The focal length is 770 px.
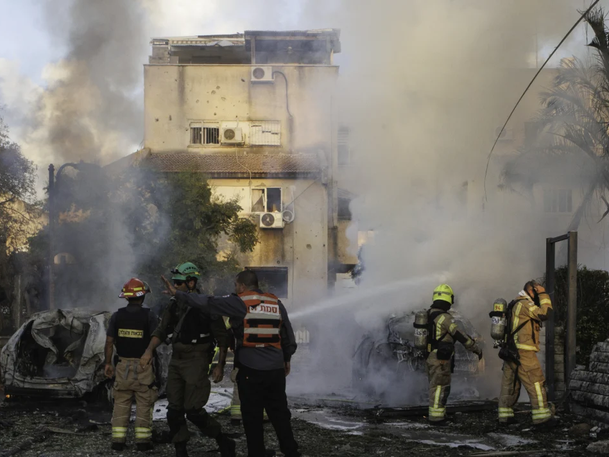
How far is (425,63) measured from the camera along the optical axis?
19.4 m

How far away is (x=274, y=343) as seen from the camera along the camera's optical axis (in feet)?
22.4

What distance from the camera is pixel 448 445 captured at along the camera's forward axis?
820 centimetres

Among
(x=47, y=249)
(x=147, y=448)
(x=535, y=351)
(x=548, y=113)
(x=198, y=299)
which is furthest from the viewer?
(x=47, y=249)

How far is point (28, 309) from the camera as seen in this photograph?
87.5ft

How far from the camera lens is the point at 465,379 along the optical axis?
1186 cm

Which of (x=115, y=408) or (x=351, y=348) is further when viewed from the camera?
(x=351, y=348)

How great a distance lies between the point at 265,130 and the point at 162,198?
30.3 feet

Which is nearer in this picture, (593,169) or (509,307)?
(509,307)

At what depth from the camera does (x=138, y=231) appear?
2180 centimetres

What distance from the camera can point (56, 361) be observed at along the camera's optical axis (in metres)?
12.2

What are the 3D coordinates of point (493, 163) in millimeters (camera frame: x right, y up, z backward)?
(4797, 1656, -19494)

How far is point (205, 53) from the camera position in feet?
114

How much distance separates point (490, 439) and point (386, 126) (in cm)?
1370

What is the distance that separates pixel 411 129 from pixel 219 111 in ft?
42.6

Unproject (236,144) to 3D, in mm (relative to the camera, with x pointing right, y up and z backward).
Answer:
(-2761, 3425, -31236)

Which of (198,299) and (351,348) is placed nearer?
(198,299)

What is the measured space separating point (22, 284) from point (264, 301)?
19.6 metres

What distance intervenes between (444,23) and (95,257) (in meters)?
10.7

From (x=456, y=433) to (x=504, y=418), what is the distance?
75 centimetres

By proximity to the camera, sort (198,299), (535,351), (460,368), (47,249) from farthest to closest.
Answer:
(47,249), (460,368), (535,351), (198,299)

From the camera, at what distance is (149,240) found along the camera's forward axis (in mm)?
22224

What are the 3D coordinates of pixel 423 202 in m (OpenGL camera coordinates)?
(3.01, 0.66, -19.34)
